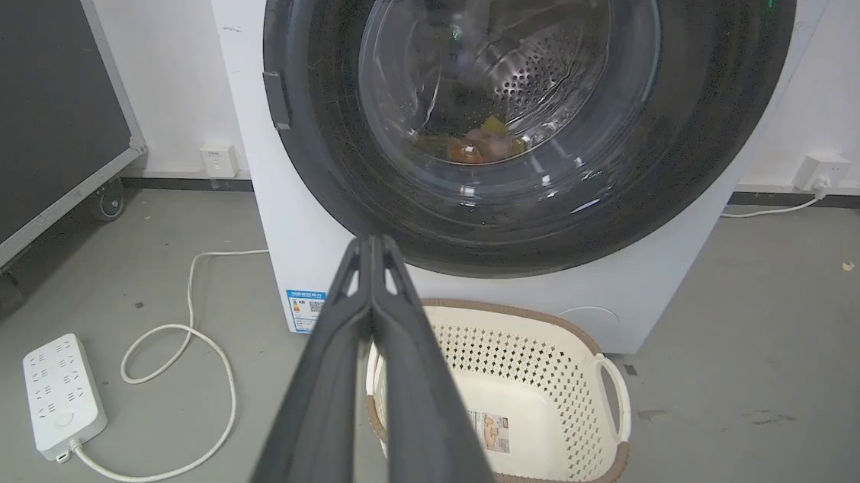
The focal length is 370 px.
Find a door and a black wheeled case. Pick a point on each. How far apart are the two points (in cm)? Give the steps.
Door: pixel (325, 156), depth ≈ 43.8 cm
Black wheeled case: pixel (4, 125), depth ≈ 71.5 cm
Difference across the image ≈ 70.4 cm
Depth difference = 71.5 − 43.8 = 27.7 cm
Distance = √(difference across the image² + depth difference²) = √(70.4² + 27.7²) = 75.7 cm
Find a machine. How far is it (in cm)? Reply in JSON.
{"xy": [319, 262], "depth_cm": 57.5}
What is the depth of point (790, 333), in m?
0.66
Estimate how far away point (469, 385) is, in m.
0.62
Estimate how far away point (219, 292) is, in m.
0.83
